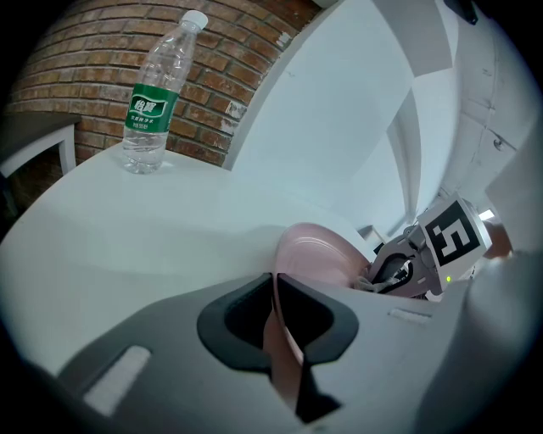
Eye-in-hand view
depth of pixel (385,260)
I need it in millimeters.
161 mm.
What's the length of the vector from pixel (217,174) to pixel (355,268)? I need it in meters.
My estimate is 0.334 m.
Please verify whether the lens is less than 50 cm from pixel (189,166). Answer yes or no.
yes
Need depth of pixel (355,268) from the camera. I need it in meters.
0.206 m, roughly.
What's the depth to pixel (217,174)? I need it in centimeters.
That's 25.1 cm.
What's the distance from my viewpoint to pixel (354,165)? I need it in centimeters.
Around 40.3 cm.
